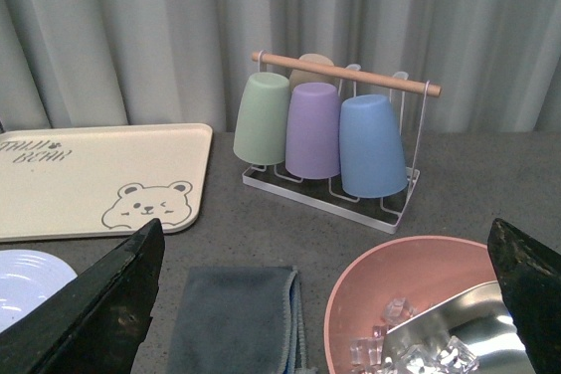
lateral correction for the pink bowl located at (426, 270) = 12.0 cm right
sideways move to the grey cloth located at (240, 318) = 5.3 cm left
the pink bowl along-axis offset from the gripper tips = 17.8 cm
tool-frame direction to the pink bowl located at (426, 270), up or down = down
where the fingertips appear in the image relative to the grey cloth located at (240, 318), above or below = above
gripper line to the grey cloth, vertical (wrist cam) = 27.6 cm down
